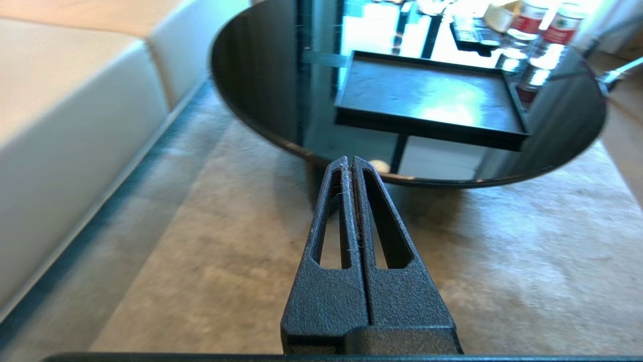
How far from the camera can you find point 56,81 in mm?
692

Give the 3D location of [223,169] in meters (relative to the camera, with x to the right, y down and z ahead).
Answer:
(-0.337, -0.058, 1.122)

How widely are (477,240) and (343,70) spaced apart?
2.075ft

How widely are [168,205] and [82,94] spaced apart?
39.6 centimetres

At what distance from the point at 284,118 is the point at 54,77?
527 millimetres

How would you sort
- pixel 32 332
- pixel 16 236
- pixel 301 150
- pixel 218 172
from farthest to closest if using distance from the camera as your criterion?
pixel 218 172 → pixel 32 332 → pixel 16 236 → pixel 301 150

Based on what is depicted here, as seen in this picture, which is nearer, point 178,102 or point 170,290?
point 170,290

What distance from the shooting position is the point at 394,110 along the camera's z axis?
0.64 m

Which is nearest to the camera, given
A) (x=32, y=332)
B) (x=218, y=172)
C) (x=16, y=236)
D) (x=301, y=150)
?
(x=301, y=150)

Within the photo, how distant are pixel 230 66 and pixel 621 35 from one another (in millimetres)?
2229

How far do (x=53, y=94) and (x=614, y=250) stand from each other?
1.49 m

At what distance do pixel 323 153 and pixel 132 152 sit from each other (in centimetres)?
66.8

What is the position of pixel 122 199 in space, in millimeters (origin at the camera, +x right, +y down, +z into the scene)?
(-626, 40, 1022)

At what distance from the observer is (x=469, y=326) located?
0.79 meters

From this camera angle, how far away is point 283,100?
2.129 ft

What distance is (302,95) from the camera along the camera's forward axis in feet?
2.19

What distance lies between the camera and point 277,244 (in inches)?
36.45

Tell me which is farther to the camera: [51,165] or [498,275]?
[498,275]

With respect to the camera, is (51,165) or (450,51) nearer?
(51,165)

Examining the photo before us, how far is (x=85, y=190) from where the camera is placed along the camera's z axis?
0.78 metres

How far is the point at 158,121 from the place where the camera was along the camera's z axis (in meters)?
1.05

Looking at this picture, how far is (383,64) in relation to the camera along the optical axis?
29.73 inches

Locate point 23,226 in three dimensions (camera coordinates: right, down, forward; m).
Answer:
(-0.582, 0.077, 0.632)
